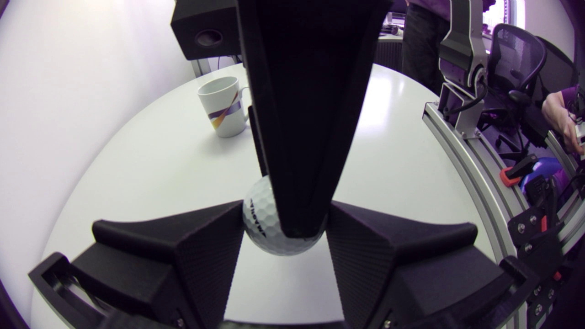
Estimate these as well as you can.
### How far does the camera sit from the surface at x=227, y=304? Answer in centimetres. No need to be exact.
17 centimetres

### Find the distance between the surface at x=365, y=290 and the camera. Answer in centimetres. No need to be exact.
7 centimetres

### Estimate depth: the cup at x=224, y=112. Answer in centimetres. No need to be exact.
35 centimetres

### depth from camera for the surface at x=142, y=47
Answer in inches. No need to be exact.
26 inches

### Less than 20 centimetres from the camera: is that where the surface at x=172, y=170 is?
no

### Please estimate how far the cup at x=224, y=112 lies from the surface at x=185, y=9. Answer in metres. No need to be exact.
0.27 metres

